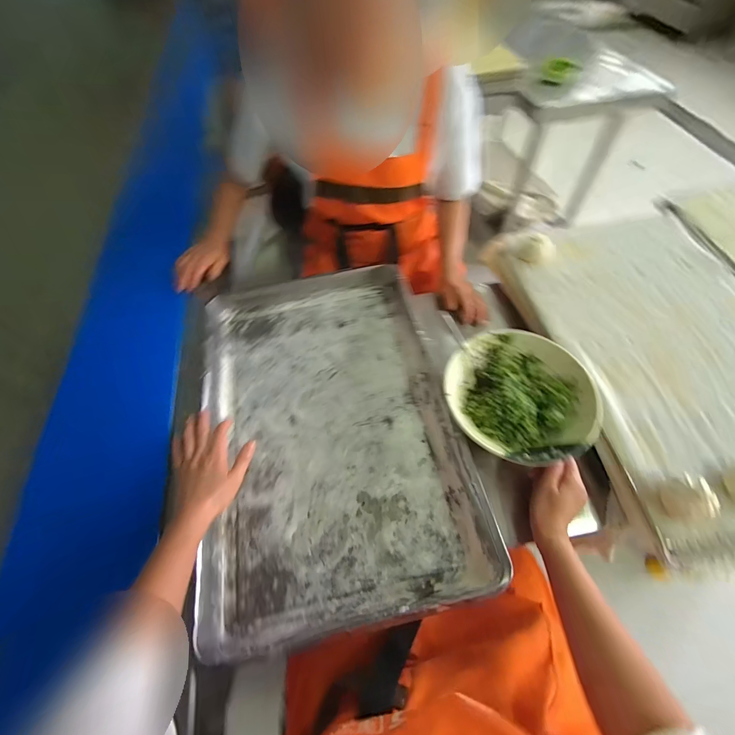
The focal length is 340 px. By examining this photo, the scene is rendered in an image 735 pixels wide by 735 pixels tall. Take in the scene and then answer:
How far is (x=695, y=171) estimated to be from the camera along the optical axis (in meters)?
1.758

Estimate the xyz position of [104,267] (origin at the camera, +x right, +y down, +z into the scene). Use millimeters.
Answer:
(-529, -202, 694)

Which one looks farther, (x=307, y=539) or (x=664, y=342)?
(x=664, y=342)

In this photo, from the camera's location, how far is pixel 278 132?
679 millimetres

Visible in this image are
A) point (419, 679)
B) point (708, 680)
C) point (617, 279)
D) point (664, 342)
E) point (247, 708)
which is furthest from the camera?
point (708, 680)

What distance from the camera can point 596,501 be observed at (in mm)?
533

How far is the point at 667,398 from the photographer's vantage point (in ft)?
1.778

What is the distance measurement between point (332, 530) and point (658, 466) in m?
0.464

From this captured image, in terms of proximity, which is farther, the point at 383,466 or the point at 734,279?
the point at 734,279

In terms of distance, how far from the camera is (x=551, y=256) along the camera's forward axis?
26.34 inches

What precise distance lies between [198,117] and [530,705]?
1313 mm

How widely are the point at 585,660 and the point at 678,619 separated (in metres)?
1.488

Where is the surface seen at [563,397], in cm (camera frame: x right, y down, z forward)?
(30.2, 4.7, 53.1)

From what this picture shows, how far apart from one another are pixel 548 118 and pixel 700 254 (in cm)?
87.0

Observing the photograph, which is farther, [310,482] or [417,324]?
[417,324]

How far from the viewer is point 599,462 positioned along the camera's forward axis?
1.697 ft

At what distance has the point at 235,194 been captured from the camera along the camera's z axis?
0.704 meters

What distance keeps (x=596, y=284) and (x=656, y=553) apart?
0.462m

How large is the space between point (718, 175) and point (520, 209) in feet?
3.498

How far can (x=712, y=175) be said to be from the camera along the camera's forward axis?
171.7cm

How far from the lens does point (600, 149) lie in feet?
4.388

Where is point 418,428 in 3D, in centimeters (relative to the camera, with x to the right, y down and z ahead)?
(8.2, 9.9, 56.0)

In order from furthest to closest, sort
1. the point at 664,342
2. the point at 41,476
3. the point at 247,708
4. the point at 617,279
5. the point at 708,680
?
the point at 708,680
the point at 617,279
the point at 664,342
the point at 41,476
the point at 247,708
